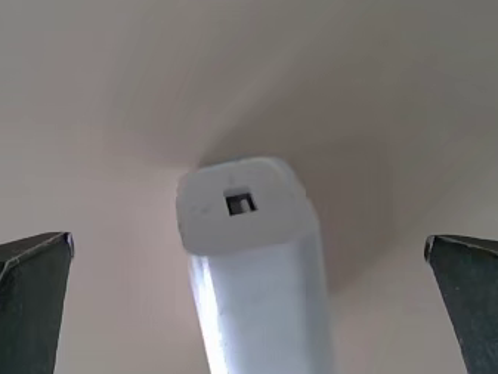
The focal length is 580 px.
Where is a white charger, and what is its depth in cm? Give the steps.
Position in the image: (259, 308)
Opposite edges: (200, 323), (327, 295)
Apparent span = sqrt((327 - 200)^2 + (323 - 295)^2) = 130 px
Actual span ≈ 2.4 cm
Depth = focal length * actual span / apparent span = 580 * 2.4 / 130 = 10.7 cm
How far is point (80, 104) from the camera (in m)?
0.124
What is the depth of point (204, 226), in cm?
11.1
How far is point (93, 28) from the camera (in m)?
0.119
